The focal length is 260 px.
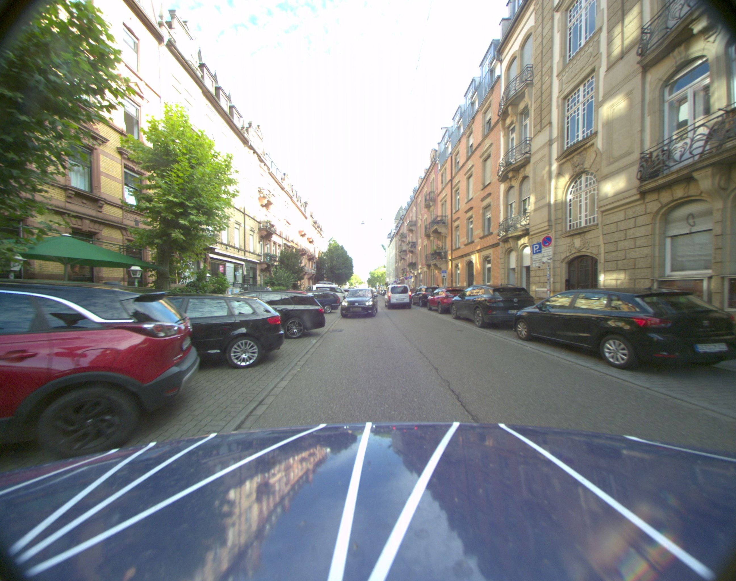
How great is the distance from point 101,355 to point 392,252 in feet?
253

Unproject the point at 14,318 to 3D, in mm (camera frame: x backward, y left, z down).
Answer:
(-2186, 3000, 210)

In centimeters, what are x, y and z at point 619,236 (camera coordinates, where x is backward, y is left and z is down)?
(-828, -800, -182)

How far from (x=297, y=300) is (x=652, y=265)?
1049 cm

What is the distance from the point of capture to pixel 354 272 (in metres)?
65.9

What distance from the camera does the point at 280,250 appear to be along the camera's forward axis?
36.4 metres

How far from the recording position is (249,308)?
513cm

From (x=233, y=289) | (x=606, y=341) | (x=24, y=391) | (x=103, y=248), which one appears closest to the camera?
(x=24, y=391)

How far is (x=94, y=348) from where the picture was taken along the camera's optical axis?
2.35 meters

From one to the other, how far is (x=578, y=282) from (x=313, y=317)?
408 inches

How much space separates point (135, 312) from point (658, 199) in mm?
11684

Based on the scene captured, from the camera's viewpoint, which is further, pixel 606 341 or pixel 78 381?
pixel 606 341

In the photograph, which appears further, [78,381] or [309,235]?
[309,235]

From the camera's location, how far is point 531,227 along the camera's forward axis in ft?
40.5

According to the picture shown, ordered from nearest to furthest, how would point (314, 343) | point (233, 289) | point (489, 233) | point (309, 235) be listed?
1. point (314, 343)
2. point (233, 289)
3. point (489, 233)
4. point (309, 235)

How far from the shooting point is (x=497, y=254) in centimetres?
1594

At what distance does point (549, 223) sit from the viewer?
11.2 metres

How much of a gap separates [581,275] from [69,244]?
19705mm

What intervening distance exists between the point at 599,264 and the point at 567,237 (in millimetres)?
1813

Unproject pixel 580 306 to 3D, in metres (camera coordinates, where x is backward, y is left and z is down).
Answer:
(-5.45, -4.46, 0.27)

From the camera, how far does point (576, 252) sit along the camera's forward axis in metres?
10.1

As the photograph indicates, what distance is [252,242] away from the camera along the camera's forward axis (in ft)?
89.2

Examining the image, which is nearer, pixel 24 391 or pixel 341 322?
pixel 24 391
